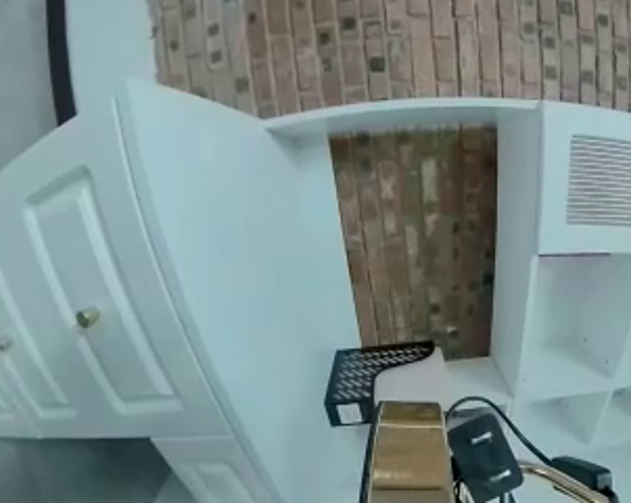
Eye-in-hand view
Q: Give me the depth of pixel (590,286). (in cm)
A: 73.6
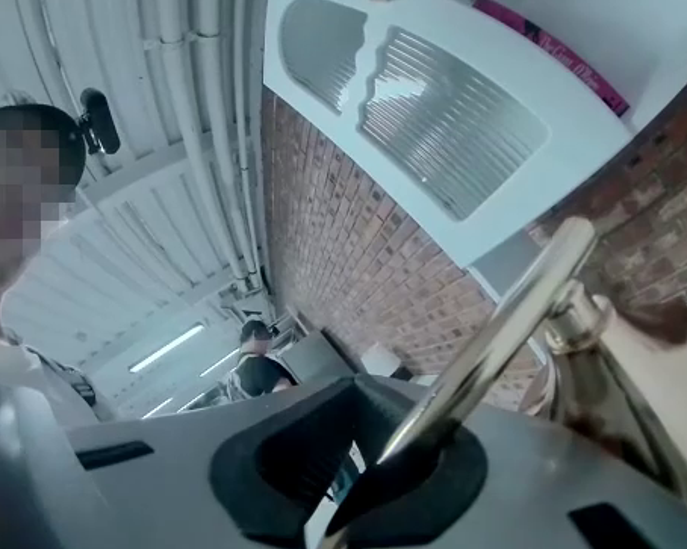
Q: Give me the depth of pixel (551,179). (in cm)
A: 18.5
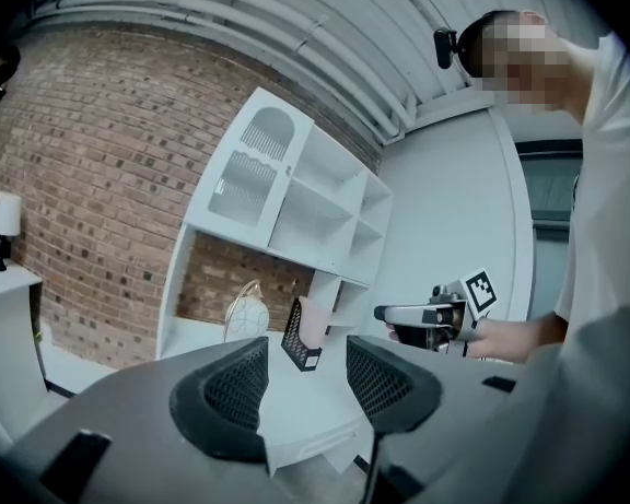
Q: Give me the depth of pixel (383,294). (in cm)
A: 106.6
